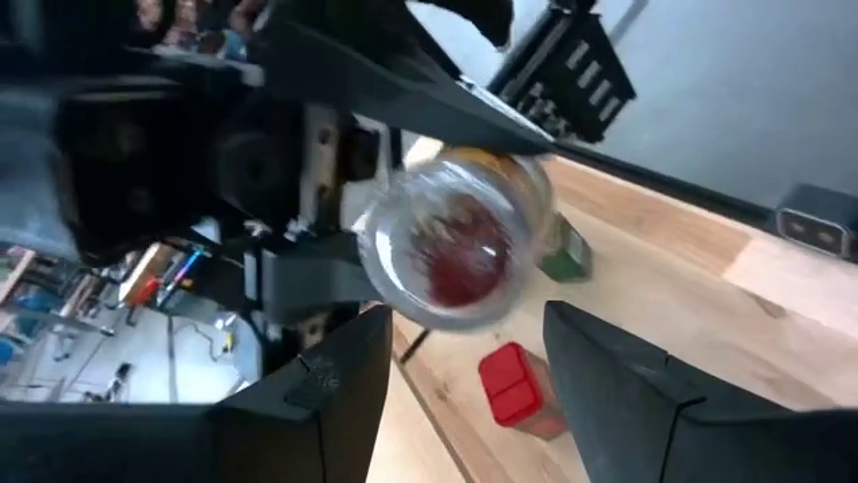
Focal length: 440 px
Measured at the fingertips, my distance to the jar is 22 millimetres.
